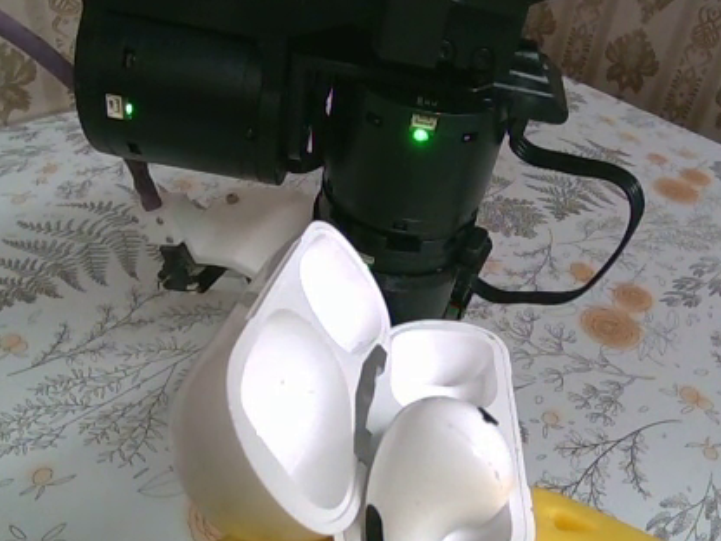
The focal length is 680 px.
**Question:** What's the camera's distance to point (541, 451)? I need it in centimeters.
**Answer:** 34.5 cm

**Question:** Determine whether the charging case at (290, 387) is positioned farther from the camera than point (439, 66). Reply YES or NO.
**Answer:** NO

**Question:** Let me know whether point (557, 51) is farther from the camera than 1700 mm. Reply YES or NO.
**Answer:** NO

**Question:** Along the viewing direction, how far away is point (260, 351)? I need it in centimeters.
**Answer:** 7.1 cm

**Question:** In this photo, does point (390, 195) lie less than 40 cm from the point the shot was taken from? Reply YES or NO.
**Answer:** YES

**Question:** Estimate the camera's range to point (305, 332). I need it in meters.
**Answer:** 0.084 m

